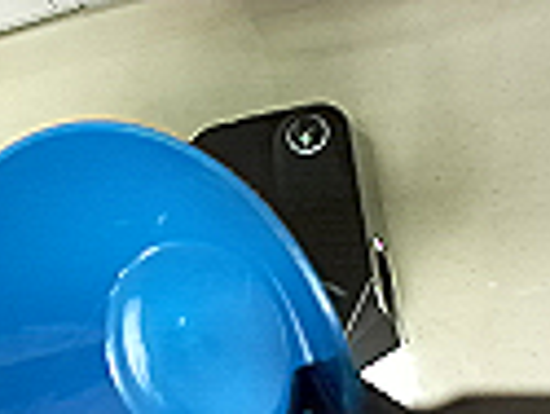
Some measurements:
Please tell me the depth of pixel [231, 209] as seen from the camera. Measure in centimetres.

15.2

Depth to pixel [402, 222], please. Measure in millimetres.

753

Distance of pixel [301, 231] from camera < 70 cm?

Yes

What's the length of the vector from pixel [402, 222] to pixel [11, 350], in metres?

0.682

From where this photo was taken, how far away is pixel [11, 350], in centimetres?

17.2

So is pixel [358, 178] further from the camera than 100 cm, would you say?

No

